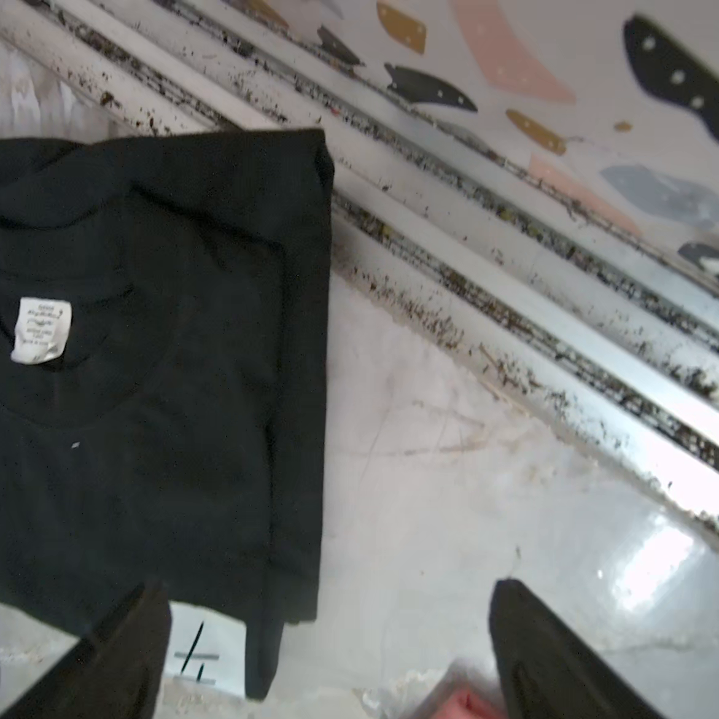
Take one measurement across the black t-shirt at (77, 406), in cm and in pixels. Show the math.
Actual size ~ 21.9 cm
Edges: (73, 634), (82, 143)
Size in the image = sqrt((82 - 73)**2 + (634 - 143)**2) = 491 px
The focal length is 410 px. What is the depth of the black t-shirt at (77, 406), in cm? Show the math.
Depth = focal length * actual size / size in the image = 410 * 21.9 / 491 = 18.3 cm
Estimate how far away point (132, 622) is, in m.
0.08
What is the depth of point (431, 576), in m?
0.18
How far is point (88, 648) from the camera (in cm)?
7.2
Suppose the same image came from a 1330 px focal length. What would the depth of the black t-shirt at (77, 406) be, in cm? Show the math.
Depth = focal length * actual size / size in the image = 1330 * 21.9 / 491 = 59.3 cm
